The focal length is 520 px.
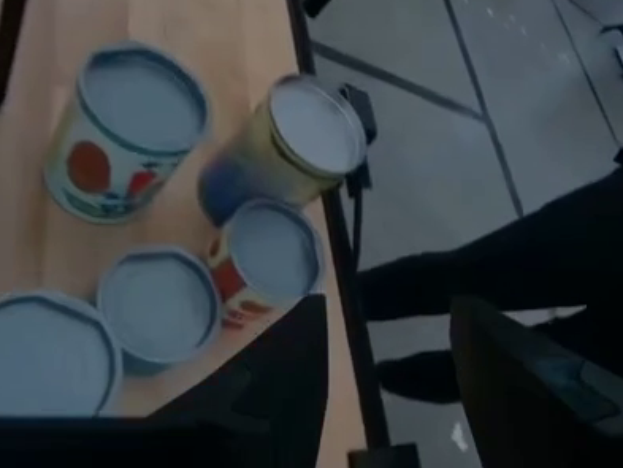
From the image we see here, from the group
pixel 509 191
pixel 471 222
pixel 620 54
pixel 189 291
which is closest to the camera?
pixel 189 291

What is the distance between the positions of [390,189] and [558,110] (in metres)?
1.907

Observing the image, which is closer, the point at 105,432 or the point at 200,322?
the point at 105,432

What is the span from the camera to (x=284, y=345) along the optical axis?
0.079m

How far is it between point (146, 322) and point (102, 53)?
13.2cm

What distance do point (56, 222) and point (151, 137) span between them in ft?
0.269

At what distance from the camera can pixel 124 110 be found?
0.816 feet

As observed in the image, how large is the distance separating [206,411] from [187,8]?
1.361ft

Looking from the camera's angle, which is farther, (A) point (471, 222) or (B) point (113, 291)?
(A) point (471, 222)

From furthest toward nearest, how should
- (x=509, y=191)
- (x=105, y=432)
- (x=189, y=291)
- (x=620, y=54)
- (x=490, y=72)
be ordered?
(x=620, y=54)
(x=490, y=72)
(x=509, y=191)
(x=189, y=291)
(x=105, y=432)

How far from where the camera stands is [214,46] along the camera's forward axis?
1.352 feet

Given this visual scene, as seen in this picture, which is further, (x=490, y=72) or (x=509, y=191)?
(x=490, y=72)

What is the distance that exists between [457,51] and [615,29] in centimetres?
275.1

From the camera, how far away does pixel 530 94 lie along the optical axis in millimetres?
2945

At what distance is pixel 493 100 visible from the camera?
8.661 ft

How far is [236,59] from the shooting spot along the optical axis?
42.2cm

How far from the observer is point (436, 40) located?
255.0 cm

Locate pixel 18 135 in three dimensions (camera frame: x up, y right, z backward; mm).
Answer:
(54, -162, -294)

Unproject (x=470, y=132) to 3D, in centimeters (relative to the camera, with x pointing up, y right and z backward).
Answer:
(47.5, 74.4, -235.5)

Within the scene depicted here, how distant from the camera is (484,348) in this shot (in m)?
0.083

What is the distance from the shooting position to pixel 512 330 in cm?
8.3

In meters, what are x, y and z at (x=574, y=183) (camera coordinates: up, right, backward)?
(0.289, 1.500, -2.815)

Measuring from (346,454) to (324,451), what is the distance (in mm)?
17
